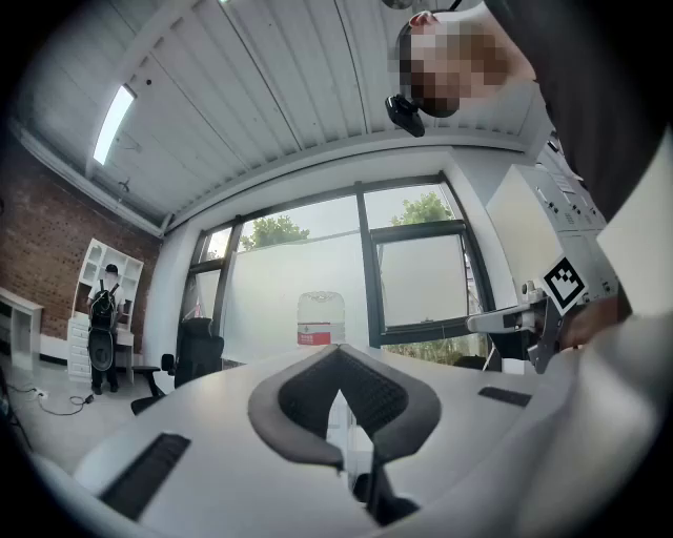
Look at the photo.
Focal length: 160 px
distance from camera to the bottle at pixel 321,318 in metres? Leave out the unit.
0.69
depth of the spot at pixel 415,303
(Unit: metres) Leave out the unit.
1.19
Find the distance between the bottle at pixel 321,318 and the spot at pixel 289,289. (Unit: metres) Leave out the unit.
0.86
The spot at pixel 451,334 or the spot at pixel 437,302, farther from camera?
spot at pixel 437,302
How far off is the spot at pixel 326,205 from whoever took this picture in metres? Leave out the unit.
1.69
